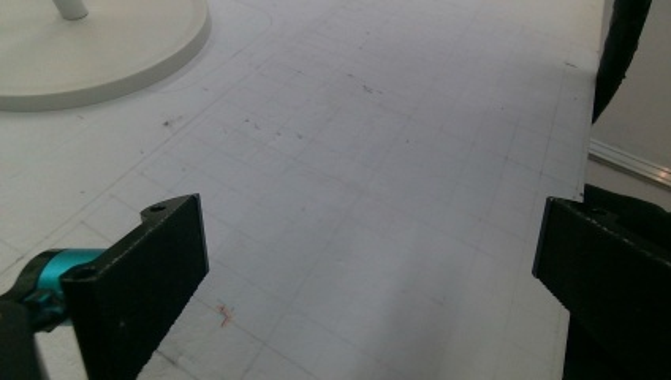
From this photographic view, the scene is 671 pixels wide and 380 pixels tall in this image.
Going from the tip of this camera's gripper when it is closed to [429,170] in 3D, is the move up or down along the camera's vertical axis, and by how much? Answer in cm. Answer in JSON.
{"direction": "up", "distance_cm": 2.0}

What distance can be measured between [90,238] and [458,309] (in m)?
0.188

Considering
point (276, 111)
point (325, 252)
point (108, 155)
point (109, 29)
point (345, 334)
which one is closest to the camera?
point (345, 334)

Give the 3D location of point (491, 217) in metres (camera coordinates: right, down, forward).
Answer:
(0.092, 0.016, 0.201)

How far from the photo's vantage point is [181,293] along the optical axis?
8.2 centimetres

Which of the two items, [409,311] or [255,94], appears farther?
[255,94]

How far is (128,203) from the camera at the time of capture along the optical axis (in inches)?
7.40

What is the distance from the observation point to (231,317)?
6.15 inches

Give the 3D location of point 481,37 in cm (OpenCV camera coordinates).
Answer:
(14.0, -14.7, 32.8)

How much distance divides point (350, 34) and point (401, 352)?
0.878ft

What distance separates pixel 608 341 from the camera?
72 mm

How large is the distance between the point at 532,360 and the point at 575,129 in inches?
7.24

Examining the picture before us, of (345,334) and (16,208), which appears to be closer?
(345,334)

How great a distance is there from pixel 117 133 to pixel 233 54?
0.364ft

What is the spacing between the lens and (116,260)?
2.40 inches

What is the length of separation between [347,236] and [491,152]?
0.122 m

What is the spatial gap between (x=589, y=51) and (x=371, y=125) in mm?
253

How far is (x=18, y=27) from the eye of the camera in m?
0.261

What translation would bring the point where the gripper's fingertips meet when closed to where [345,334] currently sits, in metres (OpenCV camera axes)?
(-0.005, 0.058, 0.042)

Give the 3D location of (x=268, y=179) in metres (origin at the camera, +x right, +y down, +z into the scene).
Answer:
(-0.040, -0.006, 0.205)

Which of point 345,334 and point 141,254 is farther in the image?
point 345,334

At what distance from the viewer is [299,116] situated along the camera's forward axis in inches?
9.49

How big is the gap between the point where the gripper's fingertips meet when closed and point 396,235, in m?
0.081

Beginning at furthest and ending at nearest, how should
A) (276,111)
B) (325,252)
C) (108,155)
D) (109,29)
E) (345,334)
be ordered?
(109,29), (276,111), (108,155), (325,252), (345,334)

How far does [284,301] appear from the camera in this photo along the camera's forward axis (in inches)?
6.40

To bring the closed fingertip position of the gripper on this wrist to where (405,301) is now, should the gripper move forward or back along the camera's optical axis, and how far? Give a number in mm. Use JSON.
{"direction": "forward", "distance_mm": 54}

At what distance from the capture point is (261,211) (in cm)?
19.2
